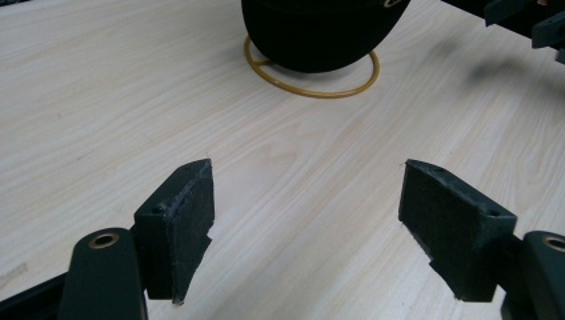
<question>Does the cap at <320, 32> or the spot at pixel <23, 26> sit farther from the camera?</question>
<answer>spot at pixel <23, 26></answer>
